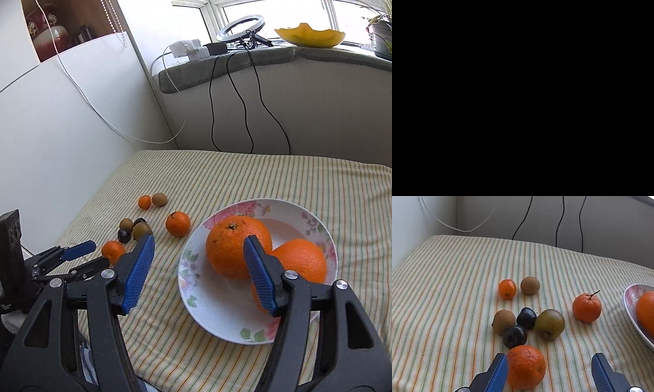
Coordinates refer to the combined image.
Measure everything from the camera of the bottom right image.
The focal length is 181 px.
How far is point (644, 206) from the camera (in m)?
0.449
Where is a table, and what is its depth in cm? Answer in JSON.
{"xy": [436, 297], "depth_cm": 20.4}
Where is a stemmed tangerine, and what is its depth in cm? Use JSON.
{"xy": [587, 307], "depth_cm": 21.6}
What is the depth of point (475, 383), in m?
0.081
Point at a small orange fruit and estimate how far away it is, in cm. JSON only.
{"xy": [507, 288], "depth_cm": 22.5}
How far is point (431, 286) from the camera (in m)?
0.215
